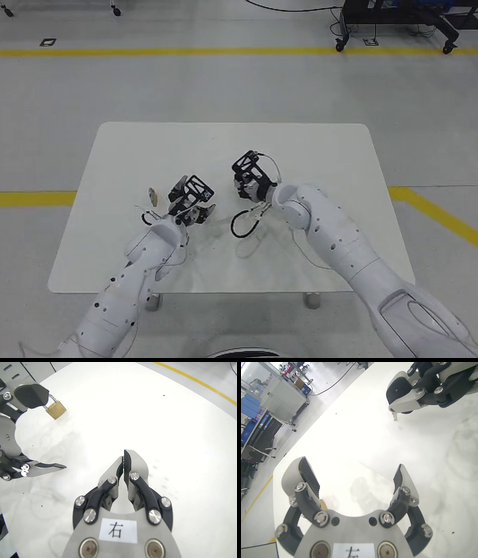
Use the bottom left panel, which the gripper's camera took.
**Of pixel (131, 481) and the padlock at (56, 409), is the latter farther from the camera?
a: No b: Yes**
b

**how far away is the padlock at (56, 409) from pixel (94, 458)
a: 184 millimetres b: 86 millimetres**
a

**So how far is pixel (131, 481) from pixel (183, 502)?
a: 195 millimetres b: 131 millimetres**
b

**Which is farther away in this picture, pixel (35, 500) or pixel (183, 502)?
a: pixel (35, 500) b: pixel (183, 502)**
a

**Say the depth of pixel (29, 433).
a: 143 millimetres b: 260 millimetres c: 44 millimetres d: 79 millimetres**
b

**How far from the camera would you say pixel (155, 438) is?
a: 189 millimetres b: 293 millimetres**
a

